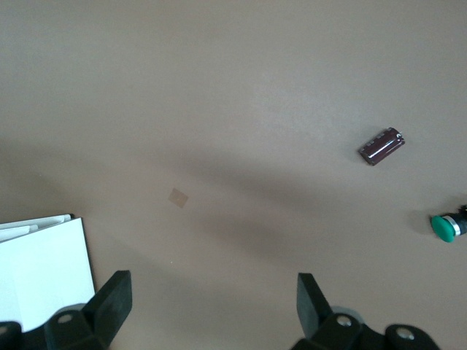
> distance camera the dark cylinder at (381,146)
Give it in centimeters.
38.0 cm
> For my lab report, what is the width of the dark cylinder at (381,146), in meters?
0.031 m
